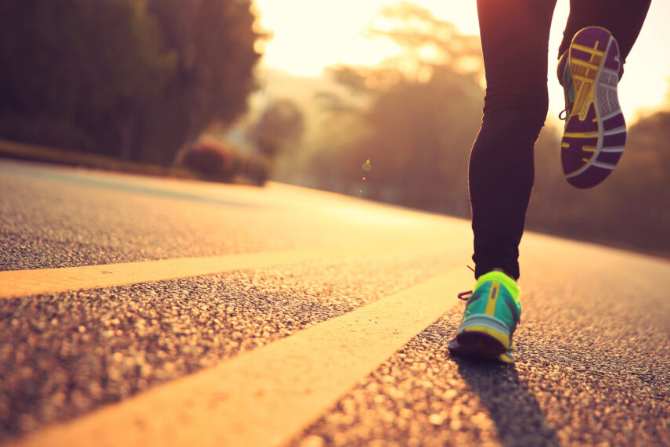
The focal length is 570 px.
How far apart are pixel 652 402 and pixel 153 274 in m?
1.49

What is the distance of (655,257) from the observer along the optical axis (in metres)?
21.8

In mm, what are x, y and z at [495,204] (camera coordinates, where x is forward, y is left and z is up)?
(1637, -467, 54)

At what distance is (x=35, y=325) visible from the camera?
1.12 meters

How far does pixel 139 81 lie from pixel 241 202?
58.6 ft

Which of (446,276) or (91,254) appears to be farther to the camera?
(446,276)

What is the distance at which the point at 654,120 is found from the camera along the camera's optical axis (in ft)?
106

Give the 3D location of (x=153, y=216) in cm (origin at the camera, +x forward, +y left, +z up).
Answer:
(432, 136, 5)

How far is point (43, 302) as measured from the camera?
1293 mm

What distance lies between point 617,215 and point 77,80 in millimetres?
37069

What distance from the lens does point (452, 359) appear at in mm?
1402

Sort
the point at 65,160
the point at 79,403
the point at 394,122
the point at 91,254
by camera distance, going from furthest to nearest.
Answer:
the point at 394,122
the point at 65,160
the point at 91,254
the point at 79,403

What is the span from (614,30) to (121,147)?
90.6 ft

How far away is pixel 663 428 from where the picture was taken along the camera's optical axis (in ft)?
3.70

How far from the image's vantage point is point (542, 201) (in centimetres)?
4608

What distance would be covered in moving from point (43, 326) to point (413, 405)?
74cm

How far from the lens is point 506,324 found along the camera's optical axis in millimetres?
1434

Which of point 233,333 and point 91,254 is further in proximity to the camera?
point 91,254

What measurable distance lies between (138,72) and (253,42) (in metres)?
8.76

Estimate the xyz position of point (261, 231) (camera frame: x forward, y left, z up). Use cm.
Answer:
(459, 59, -6)

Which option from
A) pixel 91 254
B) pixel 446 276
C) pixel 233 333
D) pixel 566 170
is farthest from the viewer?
pixel 446 276

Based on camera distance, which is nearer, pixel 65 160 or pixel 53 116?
pixel 65 160

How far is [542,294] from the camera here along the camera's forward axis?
3.27m
